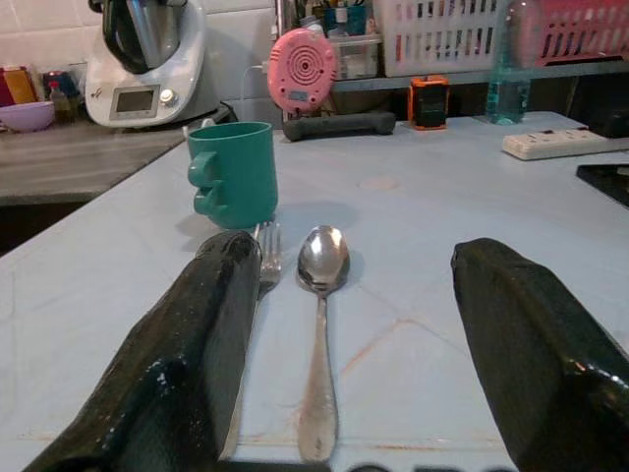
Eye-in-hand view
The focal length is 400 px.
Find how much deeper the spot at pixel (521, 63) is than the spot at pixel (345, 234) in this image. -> 12.9 inches
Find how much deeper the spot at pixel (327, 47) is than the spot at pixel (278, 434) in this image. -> 22.1 inches
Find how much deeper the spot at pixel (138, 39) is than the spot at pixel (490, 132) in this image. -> 8.6 inches
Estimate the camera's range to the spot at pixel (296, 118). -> 30.9 inches
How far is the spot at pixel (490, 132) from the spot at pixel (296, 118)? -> 14.1 inches
